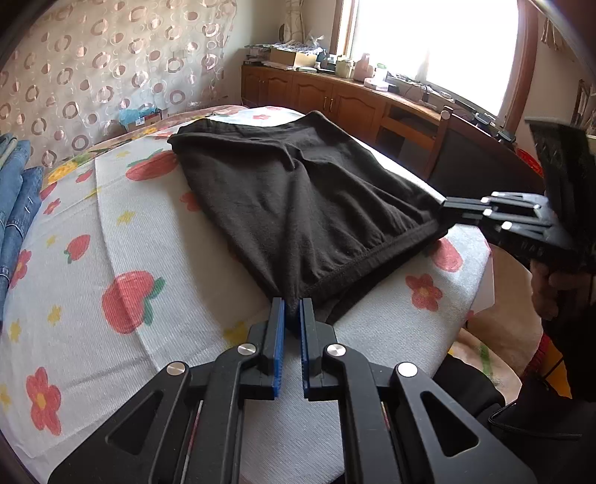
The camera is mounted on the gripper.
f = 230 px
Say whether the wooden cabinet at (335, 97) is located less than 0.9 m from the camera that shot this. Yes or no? no
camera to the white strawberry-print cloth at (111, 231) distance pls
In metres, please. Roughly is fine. 0.16 m from the camera.
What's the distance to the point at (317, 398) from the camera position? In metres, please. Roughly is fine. 0.06 m or so.
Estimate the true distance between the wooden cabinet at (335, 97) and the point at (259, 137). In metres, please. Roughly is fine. 1.29 m or so.
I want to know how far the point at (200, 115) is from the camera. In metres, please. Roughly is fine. 1.09 m.
